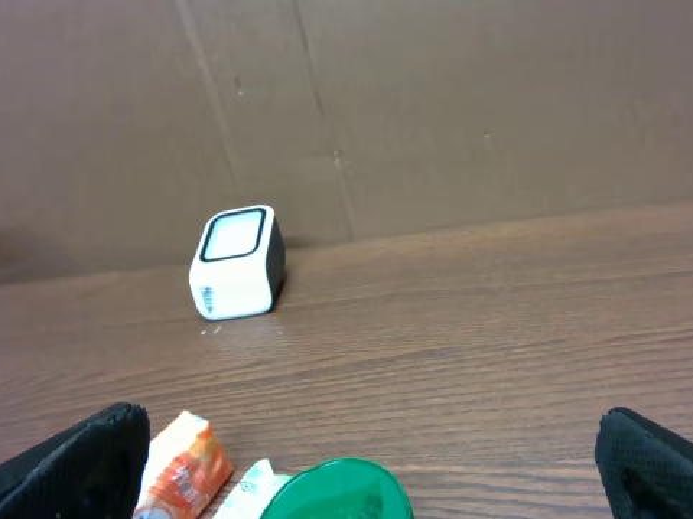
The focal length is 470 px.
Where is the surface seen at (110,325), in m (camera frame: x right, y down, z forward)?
(-0.291, 0.081, 0.598)

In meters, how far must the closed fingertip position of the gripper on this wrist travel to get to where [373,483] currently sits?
0.123

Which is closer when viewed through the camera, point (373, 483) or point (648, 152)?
point (373, 483)

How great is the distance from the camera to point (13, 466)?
0.069 metres

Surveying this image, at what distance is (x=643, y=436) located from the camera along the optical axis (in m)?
0.076

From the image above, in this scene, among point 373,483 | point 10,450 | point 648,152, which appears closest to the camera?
point 373,483

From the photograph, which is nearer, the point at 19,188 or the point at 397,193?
the point at 397,193

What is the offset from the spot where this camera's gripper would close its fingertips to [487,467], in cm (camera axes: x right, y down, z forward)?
(8.2, 9.5, 19.0)

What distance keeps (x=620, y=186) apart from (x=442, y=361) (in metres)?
0.346

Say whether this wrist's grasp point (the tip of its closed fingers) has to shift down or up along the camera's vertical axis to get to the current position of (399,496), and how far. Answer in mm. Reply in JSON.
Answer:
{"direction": "down", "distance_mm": 63}

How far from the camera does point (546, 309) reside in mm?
411

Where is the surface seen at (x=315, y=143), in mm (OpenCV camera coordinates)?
(-39, -150, 609)

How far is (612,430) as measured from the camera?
0.086 m

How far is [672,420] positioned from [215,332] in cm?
42.1

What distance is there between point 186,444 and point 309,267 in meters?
0.336

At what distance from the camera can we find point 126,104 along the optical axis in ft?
2.114

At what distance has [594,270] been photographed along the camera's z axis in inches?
17.70

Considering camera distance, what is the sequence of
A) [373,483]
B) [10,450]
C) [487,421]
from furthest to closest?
[10,450]
[487,421]
[373,483]

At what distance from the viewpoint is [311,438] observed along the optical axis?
344 millimetres

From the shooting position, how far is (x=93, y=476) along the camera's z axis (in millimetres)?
81

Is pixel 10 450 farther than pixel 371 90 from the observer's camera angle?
No

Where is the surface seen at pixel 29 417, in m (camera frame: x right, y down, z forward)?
(-0.297, 0.149, 0.457)

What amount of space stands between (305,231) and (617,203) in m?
0.410

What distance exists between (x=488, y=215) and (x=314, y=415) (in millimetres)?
362

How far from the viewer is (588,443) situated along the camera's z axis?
0.282m

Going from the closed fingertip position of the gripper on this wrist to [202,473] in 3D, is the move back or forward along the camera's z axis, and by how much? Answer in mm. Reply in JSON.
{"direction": "forward", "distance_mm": 212}

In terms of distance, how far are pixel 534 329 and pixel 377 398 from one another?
147mm
